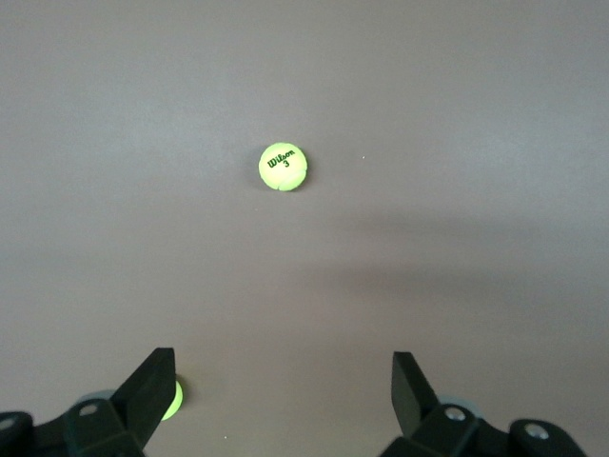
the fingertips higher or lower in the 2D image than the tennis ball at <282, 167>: Lower.
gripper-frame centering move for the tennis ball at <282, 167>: Left 0.025 meters and up 0.121 meters.
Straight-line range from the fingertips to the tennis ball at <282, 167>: 0.375 meters.
